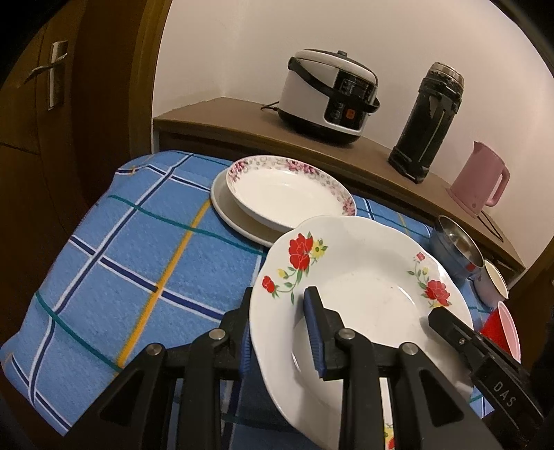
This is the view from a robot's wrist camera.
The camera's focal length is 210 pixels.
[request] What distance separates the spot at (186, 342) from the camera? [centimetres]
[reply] Around 13.2 cm.
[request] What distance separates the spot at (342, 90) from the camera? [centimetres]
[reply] Around 32.7 cm.
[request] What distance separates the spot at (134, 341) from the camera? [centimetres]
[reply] Around 11.7 cm.
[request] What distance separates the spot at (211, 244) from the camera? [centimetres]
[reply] Around 20.4 cm.
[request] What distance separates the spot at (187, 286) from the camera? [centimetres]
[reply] Around 16.5 cm.
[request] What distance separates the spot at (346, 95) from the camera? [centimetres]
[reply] Around 33.0 cm.
